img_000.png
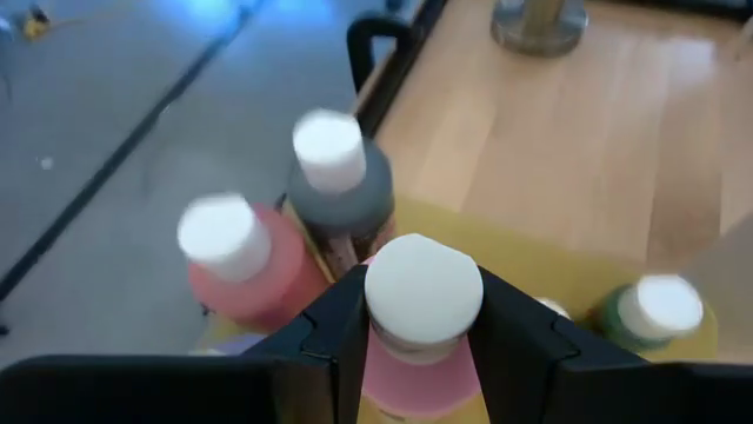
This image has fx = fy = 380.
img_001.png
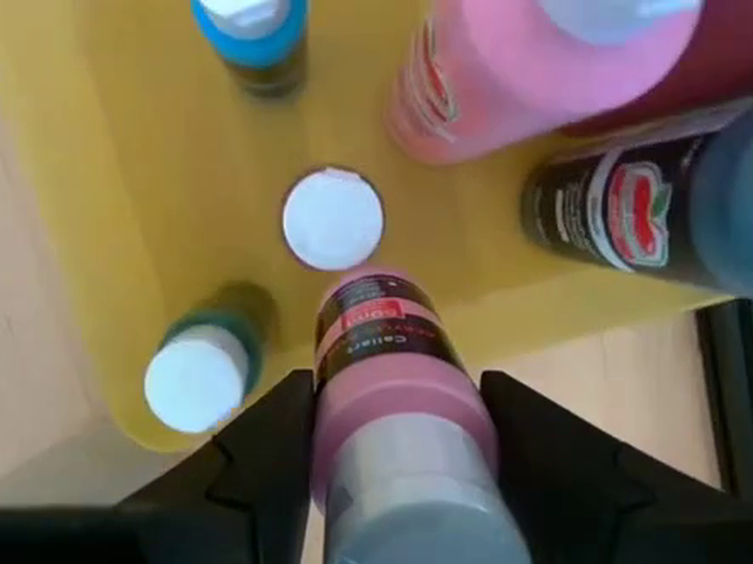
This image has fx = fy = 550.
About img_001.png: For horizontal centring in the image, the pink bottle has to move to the left.
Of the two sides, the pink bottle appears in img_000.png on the left.
